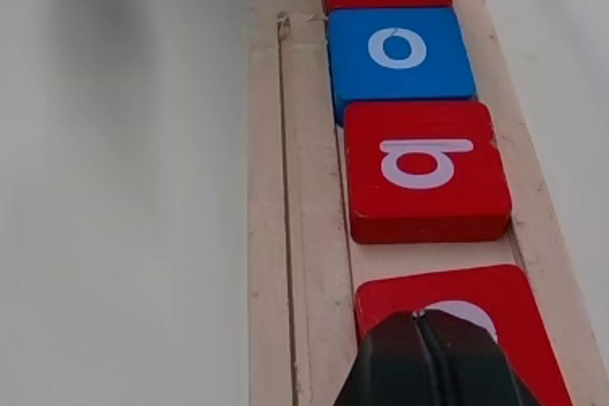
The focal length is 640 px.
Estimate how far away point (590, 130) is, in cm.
15.4
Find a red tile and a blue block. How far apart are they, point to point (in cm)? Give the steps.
Red tile: pixel (422, 160), depth ≈ 13.2 cm
Blue block: pixel (390, 54), depth ≈ 14.8 cm
Offset in the image plane ≈ 2.8 cm
Depth offset = 14.8 − 13.2 = 1.6 cm
Distance = √(offset in the image plane² + depth offset²) = √(2.8² + 1.6²) = 3.2 cm
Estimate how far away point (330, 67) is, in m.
0.148
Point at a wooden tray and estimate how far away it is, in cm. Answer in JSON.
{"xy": [307, 269], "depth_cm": 12.4}
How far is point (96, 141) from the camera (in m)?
0.145
